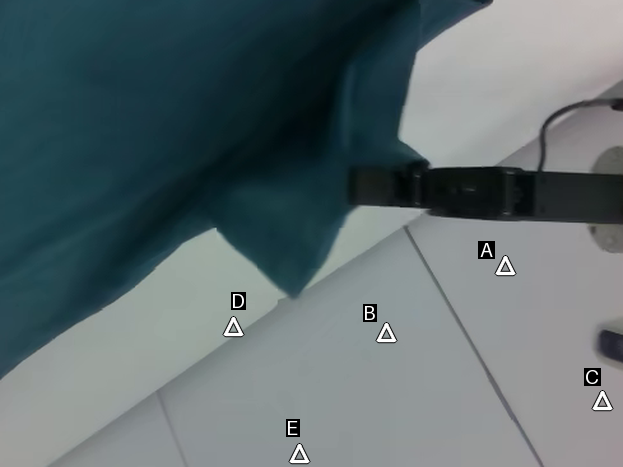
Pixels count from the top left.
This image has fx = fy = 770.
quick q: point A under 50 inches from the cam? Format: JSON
{"estimate": true}
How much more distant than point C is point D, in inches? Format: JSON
{"estimate_in": 5.6}
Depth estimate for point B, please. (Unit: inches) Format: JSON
{"estimate_in": 32.8}
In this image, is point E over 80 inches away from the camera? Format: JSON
{"estimate": false}
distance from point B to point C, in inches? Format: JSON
{"estimate_in": 8.8}
